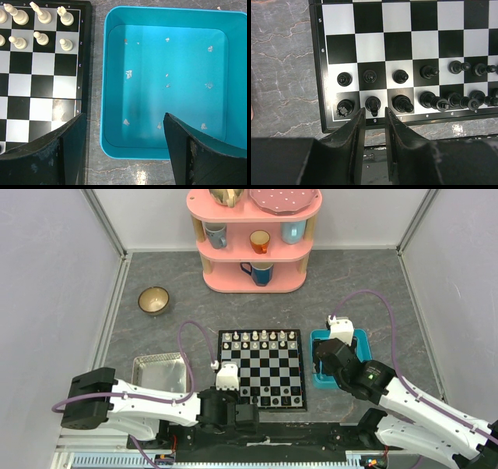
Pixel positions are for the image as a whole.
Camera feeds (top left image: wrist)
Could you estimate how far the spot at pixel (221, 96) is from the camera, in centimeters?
The camera is 25.9 cm from the spot at pixel (221, 96).
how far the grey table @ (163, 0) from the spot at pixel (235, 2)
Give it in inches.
I'd say 4.4 in.
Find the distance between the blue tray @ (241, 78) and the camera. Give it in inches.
8.8 in or so.
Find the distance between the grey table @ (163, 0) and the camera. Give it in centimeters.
Estimated at 26.7 cm.
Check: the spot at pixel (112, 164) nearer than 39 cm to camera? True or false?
True
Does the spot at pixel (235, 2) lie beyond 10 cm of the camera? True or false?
True
